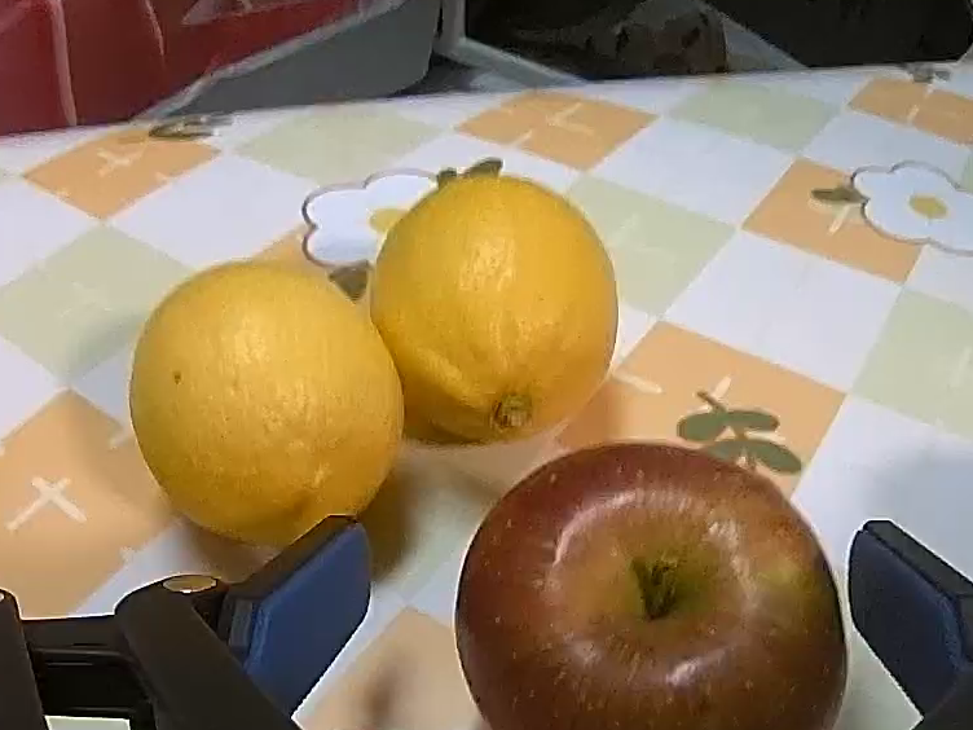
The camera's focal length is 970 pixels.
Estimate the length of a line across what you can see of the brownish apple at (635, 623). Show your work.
Real size ~ 5.6 cm
Endpoints: (454, 623), (842, 623)
Apparent size = 842 - 454 = 388 px
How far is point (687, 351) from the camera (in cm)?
25.8
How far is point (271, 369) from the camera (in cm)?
17.1
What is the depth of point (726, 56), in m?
1.362
